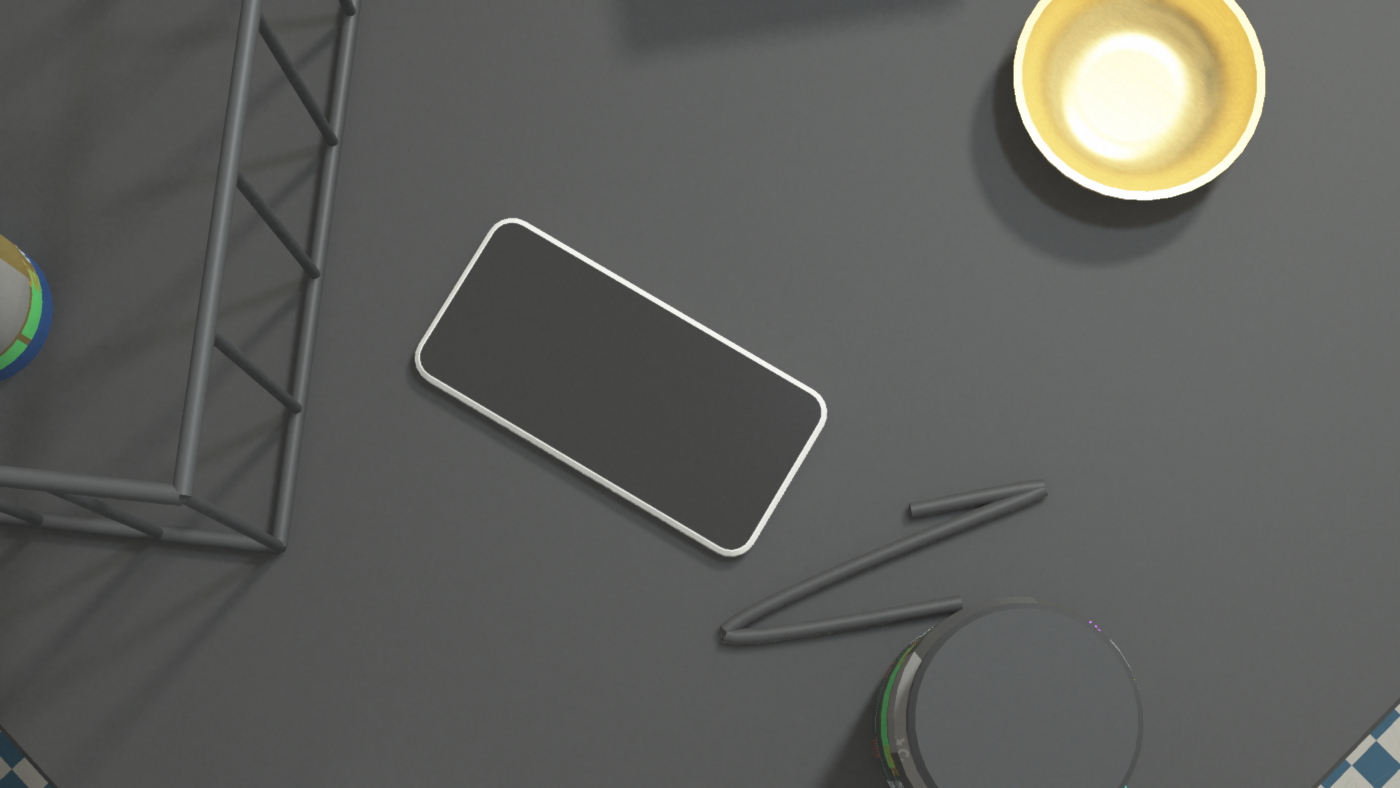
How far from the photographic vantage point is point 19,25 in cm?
93.2

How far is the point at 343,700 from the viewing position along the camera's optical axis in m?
0.890

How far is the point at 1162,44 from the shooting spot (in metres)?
0.924

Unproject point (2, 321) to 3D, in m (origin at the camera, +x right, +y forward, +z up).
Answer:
(-0.250, 0.860, 0.026)

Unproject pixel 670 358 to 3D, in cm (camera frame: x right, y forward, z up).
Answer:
(-1.1, 90.1, 1.3)

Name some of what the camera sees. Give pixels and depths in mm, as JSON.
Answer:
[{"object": "bowl", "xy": [1139, 91], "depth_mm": 921}]

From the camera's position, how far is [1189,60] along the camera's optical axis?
922 mm

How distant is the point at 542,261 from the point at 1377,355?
1.045 feet

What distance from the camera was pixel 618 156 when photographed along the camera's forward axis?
0.922 m

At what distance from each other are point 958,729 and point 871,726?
0.135 metres

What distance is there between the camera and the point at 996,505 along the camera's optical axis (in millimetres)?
895

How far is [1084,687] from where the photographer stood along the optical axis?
757 mm

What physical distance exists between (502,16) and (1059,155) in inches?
8.72

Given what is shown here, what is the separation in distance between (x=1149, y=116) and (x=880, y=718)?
25.9 cm

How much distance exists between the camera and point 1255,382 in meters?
0.907
